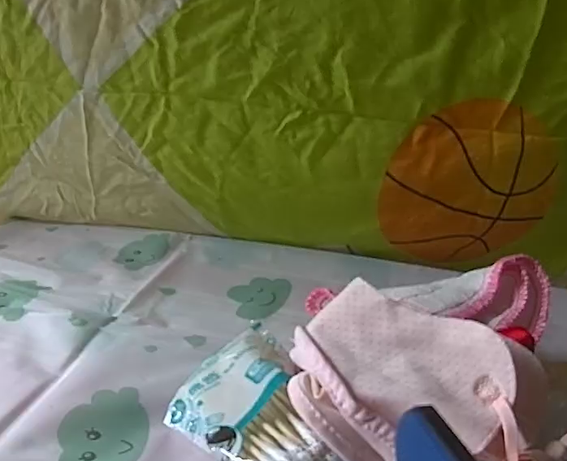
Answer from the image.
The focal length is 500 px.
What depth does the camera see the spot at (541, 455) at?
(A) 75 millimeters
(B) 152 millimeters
B
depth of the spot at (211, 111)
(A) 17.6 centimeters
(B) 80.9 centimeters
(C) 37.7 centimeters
C
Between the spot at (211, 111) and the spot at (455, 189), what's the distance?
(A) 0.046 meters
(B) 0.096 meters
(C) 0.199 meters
C
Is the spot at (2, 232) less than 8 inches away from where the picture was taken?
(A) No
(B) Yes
A
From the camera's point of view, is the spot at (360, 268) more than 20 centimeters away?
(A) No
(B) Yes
B
